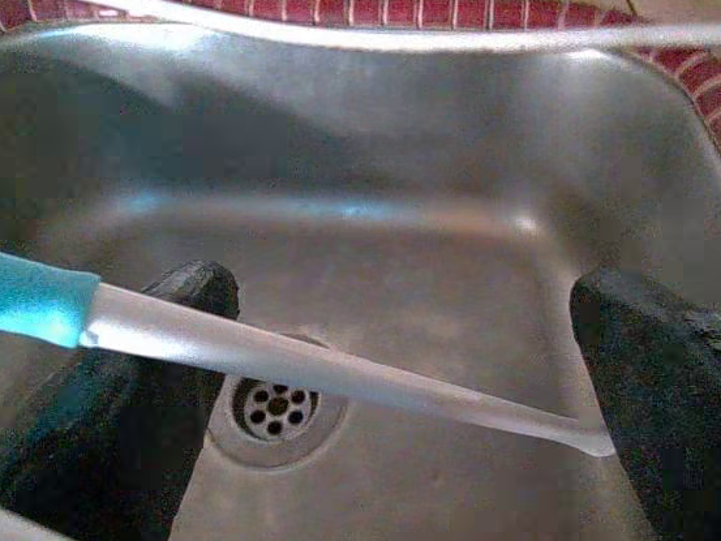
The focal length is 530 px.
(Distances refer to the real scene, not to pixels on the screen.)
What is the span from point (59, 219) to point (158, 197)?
68 mm

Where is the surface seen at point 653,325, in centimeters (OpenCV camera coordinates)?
(4.2, 0.8, 7.4)

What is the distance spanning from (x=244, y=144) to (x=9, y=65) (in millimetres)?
140

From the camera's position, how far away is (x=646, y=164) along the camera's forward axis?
0.253 m

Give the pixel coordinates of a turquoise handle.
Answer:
(25, 295)

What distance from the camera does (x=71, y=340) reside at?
6.5 cm

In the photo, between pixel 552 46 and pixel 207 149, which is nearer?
pixel 552 46

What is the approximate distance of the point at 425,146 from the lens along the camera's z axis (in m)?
0.315

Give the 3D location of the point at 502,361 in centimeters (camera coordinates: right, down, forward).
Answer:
(8.9, 5.7, 32.8)

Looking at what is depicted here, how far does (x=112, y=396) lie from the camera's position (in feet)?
0.208

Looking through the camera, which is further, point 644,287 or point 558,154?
point 558,154

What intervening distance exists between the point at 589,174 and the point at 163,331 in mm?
274

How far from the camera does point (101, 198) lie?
0.373 meters

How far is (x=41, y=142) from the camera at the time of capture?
33.4 cm

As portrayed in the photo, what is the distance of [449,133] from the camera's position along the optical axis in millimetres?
305

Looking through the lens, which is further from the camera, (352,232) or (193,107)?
(352,232)

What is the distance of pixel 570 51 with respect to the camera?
0.261 m

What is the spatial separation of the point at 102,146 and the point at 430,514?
0.307m
